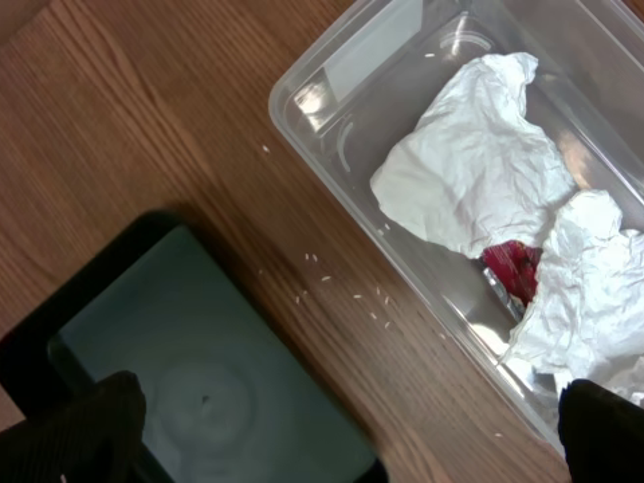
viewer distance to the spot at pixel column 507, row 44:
326 millimeters.
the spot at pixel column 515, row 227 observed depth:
292 millimeters.
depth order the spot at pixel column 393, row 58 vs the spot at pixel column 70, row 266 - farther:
The spot at pixel column 70, row 266.
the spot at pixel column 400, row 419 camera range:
340 millimeters.
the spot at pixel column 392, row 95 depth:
338 millimeters.
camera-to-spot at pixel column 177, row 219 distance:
365 millimeters.
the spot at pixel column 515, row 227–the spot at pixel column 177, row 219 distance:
261 millimeters.
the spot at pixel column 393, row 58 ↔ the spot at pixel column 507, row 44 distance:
91 millimeters.
